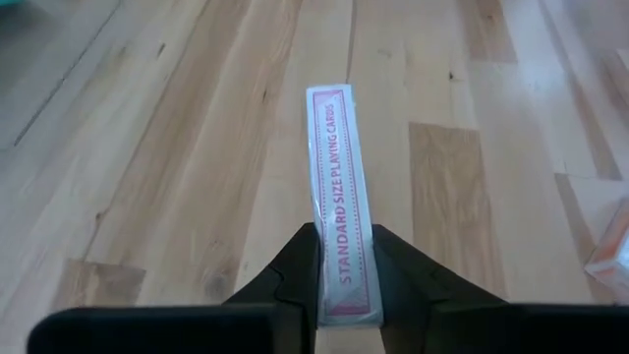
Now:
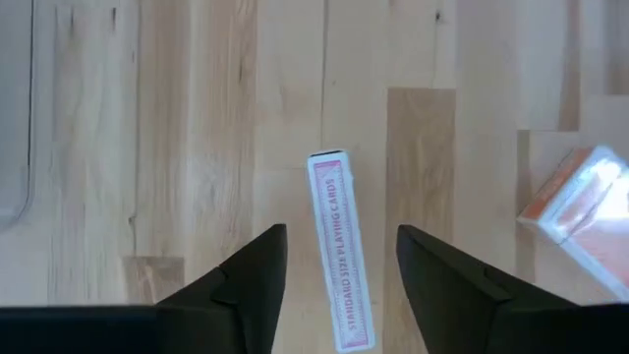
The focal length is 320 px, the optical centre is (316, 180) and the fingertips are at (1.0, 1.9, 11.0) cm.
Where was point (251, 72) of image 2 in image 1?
[274, 95]
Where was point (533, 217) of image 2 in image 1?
[607, 258]
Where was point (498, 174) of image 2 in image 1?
[545, 214]
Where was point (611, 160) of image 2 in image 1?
out of view
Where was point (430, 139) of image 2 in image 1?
[459, 172]
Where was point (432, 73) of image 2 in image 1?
[452, 116]
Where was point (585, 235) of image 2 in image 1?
out of view
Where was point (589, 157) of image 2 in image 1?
out of view
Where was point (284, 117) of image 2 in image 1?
[300, 135]
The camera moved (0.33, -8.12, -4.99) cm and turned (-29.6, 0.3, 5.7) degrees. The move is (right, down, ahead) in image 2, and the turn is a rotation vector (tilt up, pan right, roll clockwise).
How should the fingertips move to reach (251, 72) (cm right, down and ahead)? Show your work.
In image 1: (274, 95)
Lens distortion: small
With the camera's turn undone = (274, 95) rotated by (29.6, -0.3, -5.7) degrees = (236, -127)
Disparity in y = -127 - 72 = -199 px
Pixels from centre = -127 - 180 = -307 px
Depth = (focal length * move down - pixels from centre * move ahead) / disparity = (320 * (-8.12) - (-307) * (-4.99)) / (-199) = (-2598.4 - 1531.93) / (-199) = -4130.33 / (-199) = 20.8 cm
Right of the camera = (x - centre x) * depth / focal length = (251 - 316) * 20.8 / 320 = -4.2 cm
Down from the camera = (y - centre y) * depth / focal length = (72 - 180) * 20.8 / 320 = -7.0 cm
Offset = (right, down, depth) - fingertips = (-4.2, -7.0, 20.8) - (1.0, 1.9, 11.0) = (-5.2, -8.9, 9.8) cm
Would closing now pinch that exact spot? no
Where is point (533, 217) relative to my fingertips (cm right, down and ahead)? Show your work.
In image 1: (607, 258)
Lens distortion: small
With the camera's turn undone = (607, 258) rotated by (29.6, -0.3, -5.7) degrees = (612, 58)
Disparity in y = 58 - 217 = -159 px
Pixels from centre = 58 - 180 = -122 px
Depth = (focal length * move down - pixels from centre * move ahead) / disparity = (320 * (-8.12) - (-122) * (-4.99)) / (-159) = (-2598.4 - 608.78) / (-159) = -3207.18 / (-159) = 20.2 cm
Right of the camera ≈ 13.9 cm
Down from the camera ≈ 2.4 cm
Offset = (right, down, depth) - fingertips = (13.9, 2.4, 20.2) - (1.0, 1.9, 11.0) = (12.9, 0.5, 9.2) cm
Would closing now pinch that exact spot? no
